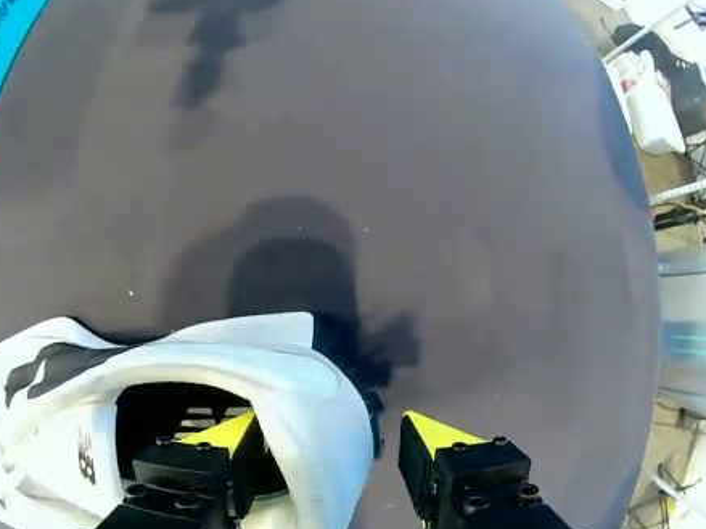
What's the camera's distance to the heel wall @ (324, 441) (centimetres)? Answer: Maybe 8 centimetres.
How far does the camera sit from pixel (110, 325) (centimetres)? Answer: That's 16 centimetres.
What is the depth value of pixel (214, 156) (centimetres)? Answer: Its depth is about 18 centimetres.
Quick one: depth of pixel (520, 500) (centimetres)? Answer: That's 6 centimetres.
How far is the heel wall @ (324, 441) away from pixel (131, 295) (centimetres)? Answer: Estimated: 15 centimetres.
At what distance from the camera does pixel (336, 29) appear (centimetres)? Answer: I'd estimate 21 centimetres.
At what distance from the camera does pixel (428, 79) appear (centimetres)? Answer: About 22 centimetres.
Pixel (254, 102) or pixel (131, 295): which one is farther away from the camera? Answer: Pixel (254, 102) is the farther one.
